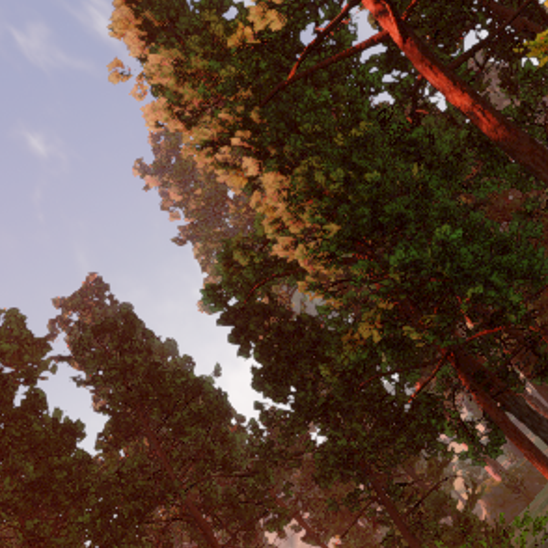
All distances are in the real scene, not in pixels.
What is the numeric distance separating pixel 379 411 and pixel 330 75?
15.5 m

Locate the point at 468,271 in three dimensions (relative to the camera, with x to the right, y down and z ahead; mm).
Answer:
(6120, -28, 18630)

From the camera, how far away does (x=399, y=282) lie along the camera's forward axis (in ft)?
59.9

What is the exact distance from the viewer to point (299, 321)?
31.4 m

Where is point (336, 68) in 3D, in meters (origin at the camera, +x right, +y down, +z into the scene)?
(2.65, -8.56, 25.67)

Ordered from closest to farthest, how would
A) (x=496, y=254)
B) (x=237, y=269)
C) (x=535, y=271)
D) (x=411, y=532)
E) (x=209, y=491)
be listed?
(x=535, y=271)
(x=496, y=254)
(x=237, y=269)
(x=411, y=532)
(x=209, y=491)

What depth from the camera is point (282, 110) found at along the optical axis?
922 inches

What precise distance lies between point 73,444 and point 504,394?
22.9 metres

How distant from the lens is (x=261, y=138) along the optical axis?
73.3ft

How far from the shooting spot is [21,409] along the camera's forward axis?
3217 centimetres

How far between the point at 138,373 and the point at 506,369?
71.3 feet

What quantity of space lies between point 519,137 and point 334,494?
153 ft

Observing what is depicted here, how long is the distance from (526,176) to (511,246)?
4132 millimetres

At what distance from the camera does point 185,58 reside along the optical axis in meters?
27.7

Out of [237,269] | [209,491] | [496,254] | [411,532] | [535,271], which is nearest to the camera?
[535,271]

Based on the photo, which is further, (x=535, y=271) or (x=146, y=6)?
(x=146, y=6)

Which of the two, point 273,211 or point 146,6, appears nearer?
point 273,211

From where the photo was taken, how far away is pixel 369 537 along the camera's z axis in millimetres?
55619

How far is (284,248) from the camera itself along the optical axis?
803 inches

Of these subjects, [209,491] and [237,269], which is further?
[209,491]

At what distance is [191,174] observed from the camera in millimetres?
77773

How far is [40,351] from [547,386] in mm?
42578

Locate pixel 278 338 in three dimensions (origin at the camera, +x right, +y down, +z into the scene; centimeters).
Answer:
(26, 340, 3047)
